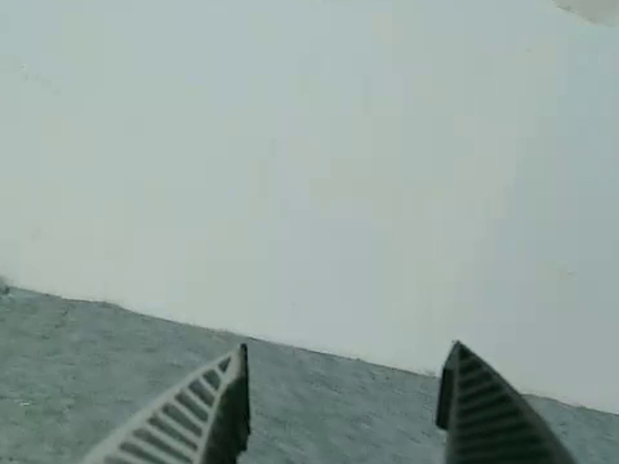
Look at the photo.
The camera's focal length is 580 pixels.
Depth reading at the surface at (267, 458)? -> 360 mm.
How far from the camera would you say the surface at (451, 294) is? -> 495 mm.
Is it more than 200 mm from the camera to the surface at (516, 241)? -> Yes.
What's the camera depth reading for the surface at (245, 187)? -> 479 mm.
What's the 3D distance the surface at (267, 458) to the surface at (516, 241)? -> 263 mm.
